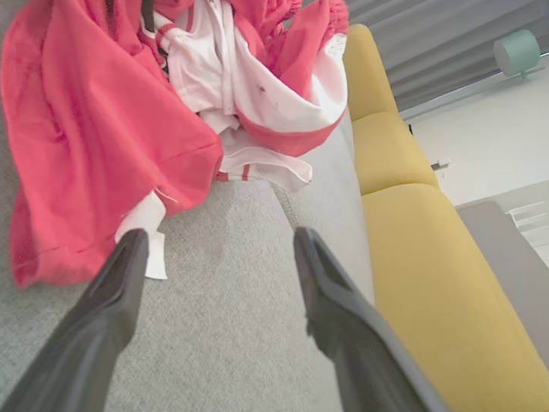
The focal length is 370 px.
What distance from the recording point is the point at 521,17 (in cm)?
324.8

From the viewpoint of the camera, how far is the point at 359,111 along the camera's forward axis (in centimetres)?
279.0

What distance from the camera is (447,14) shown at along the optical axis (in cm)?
327.9

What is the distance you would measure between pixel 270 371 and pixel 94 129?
203 millimetres

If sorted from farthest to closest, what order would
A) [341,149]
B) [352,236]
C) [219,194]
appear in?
[341,149], [352,236], [219,194]

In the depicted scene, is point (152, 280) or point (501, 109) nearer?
point (152, 280)

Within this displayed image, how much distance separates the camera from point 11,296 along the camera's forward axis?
0.380ft

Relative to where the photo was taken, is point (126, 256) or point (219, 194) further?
point (219, 194)

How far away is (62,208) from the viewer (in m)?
0.13

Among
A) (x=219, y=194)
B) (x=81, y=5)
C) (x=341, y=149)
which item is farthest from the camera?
(x=341, y=149)

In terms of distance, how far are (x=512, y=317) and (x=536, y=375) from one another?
0.609ft

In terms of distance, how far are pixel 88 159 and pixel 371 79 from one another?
2820mm

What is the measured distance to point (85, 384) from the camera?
0.197 feet

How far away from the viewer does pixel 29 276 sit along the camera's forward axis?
0.11m

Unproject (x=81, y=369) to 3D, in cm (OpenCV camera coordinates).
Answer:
(-3.4, 2.9, 6.1)

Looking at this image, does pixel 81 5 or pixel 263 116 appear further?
pixel 263 116

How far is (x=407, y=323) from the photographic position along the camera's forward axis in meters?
1.01

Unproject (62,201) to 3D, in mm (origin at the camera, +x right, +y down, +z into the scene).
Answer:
(-78, -2, 127)

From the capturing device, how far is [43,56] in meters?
0.14

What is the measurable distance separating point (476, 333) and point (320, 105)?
2.992ft

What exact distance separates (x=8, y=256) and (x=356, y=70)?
111.21 inches

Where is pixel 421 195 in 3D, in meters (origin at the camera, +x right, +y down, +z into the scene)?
(0.586, -0.041, 1.603)

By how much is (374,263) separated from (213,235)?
44.23 inches
